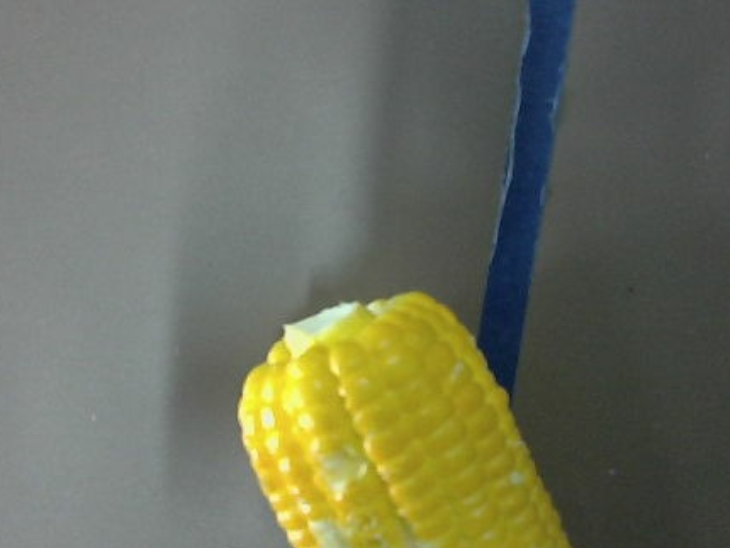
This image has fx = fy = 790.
In three-dimensional space, how far apart are pixel x=155, y=95 and pixel x=387, y=321?
Answer: The Euclidean distance from pixel x=155, y=95 to pixel x=387, y=321 measures 0.079 metres.
the depth at pixel x=605, y=106?
Answer: As far as I can tell, pixel x=605, y=106 is 0.173 metres from the camera.
I'd like the distance from the camera to pixel x=724, y=106.
Answer: The scene depth at pixel x=724, y=106 is 0.171 metres.
Camera distance of pixel x=155, y=95?
Answer: As far as I can tell, pixel x=155, y=95 is 0.180 metres from the camera.
